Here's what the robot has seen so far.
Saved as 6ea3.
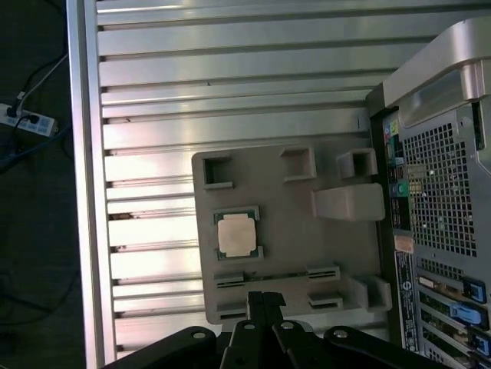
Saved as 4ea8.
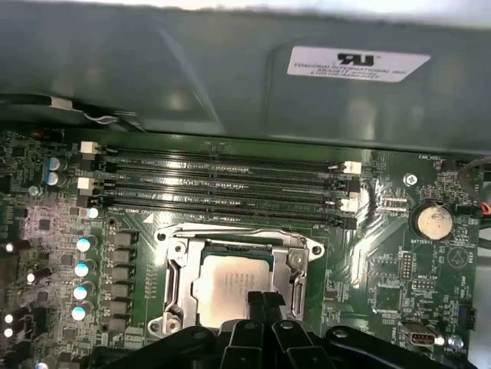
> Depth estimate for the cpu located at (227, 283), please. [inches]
roughly 7.1 in
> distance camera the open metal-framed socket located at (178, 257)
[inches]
roughly 7.3 in
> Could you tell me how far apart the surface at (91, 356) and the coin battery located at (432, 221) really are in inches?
roughly 8.7 in
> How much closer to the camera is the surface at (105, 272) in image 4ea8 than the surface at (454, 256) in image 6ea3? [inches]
2.8 in
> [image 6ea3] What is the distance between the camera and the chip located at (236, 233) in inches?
roughly 13.9 in
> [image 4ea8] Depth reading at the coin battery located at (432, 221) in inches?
roughly 7.0 in
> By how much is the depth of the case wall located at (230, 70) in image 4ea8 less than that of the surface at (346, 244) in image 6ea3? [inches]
11.2 in
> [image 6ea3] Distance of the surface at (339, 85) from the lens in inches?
roughly 15.1 in
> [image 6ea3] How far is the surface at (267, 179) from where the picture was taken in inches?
roughly 14.5 in
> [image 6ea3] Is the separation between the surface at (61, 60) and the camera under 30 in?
nope
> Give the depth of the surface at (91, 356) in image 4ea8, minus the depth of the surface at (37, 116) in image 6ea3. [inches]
-38.3 in
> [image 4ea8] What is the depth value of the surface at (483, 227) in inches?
roughly 7.7 in
